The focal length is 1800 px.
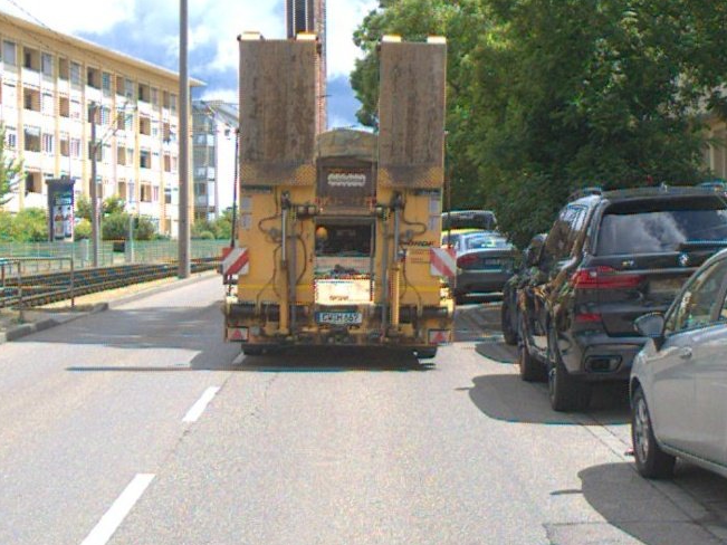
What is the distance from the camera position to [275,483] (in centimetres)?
1097

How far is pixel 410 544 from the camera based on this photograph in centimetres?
882

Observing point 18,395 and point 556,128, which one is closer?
point 18,395

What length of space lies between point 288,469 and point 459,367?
323 inches

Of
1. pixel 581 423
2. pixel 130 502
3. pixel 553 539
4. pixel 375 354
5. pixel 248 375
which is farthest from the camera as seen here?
pixel 375 354

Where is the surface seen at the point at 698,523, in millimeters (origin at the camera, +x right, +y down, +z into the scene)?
(1776, 1270, 9593)

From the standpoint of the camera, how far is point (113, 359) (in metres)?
20.9

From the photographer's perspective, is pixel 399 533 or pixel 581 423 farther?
pixel 581 423

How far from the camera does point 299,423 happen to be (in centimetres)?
1421

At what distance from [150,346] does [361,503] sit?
12.9m

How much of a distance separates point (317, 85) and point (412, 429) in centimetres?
616

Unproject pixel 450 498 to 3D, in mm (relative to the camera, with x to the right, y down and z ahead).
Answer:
(504, 1244, 10427)

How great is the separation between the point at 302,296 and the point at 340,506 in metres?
9.36

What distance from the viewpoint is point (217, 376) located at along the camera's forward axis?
1855 centimetres

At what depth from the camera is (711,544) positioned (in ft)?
29.0

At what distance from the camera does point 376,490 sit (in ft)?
35.2

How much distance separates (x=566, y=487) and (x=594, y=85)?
689 inches

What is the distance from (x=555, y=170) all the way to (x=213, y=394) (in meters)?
13.6

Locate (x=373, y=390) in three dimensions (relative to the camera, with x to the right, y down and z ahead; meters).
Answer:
(0.10, 1.07, 17.26)

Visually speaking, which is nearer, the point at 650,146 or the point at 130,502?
the point at 130,502

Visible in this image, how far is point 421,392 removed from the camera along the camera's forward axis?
669 inches

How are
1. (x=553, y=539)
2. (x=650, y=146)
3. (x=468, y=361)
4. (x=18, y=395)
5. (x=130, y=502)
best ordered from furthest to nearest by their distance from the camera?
(x=650, y=146)
(x=468, y=361)
(x=18, y=395)
(x=130, y=502)
(x=553, y=539)

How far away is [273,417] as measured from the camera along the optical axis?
1469cm
